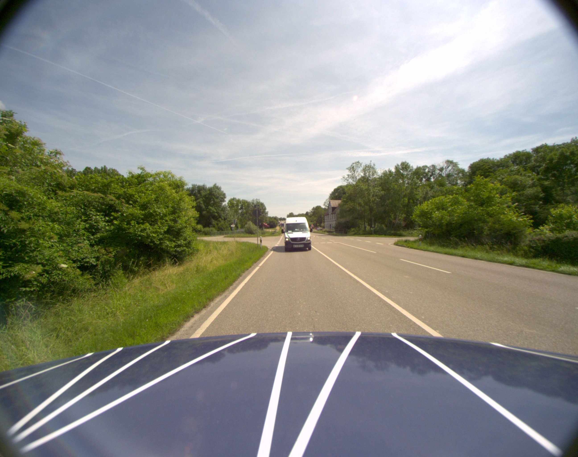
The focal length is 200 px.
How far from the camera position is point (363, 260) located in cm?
1027

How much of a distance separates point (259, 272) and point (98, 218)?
5.68m

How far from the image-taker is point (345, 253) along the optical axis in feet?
43.5

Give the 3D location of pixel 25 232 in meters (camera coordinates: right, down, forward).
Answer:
(-4.96, 0.04, 3.81)

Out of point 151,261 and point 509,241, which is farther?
point 509,241

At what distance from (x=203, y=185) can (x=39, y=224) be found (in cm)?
5979

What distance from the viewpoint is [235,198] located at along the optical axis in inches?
2878

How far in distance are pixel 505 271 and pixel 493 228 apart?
22.2 ft

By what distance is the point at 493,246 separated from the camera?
41.0ft

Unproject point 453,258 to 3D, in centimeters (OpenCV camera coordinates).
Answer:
(899, 152, 1119)

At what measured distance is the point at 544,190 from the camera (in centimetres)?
3737

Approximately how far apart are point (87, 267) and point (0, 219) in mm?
2735

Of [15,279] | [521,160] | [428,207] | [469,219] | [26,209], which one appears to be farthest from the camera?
[521,160]

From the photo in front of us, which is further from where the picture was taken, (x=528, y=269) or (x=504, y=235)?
(x=504, y=235)

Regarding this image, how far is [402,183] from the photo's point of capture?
43064 millimetres

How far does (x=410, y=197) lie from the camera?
41097mm

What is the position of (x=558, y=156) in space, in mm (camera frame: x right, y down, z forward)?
(48600, -13426, 36793)

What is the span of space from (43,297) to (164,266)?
4686 mm

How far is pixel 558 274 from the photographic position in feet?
22.7

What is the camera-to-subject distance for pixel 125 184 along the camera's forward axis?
868cm

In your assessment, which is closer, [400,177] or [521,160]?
[400,177]

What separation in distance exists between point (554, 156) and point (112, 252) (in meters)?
65.8

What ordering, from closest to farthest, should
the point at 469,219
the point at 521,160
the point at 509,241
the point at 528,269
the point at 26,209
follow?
the point at 26,209
the point at 528,269
the point at 509,241
the point at 469,219
the point at 521,160
